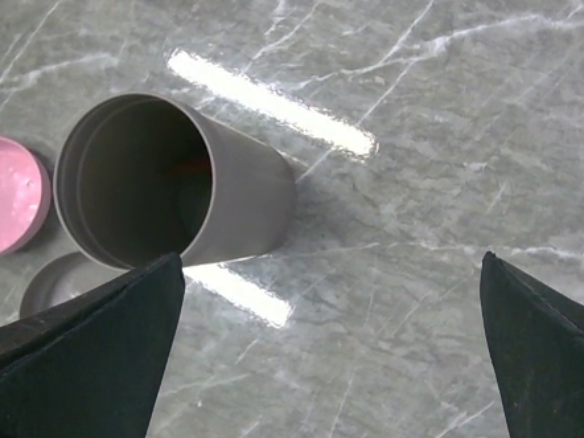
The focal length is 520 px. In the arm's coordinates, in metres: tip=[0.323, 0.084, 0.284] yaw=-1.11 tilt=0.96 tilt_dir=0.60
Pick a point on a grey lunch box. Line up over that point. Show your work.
Grey lunch box: at (167, 199)
Spot straight below the gripper: (410, 249)
Error right in the picture ≈ -0.198 m
Error up in the picture ≈ 0.041 m
Picture right, in the arm's axes = (cos(yaw), sin(yaw)) = (cos(-1.11), sin(-1.11)) = (0.445, -0.896)
Picture up, in the arm's axes = (-sin(yaw), cos(yaw)) = (0.896, 0.445)
Move = error right × picture right + error up × picture up = -0.198 × (0.445, -0.896) + 0.041 × (0.896, 0.445) = (-0.051, 0.196) m
Goal = tip + move = (0.323, 0.084) + (-0.051, 0.196) = (0.272, 0.280) m
Length of the move = √((-0.051)² + 0.196²) = 0.203 m
Lined up already (within 0.02 m)? 0.203 ≥ 0.02, so no
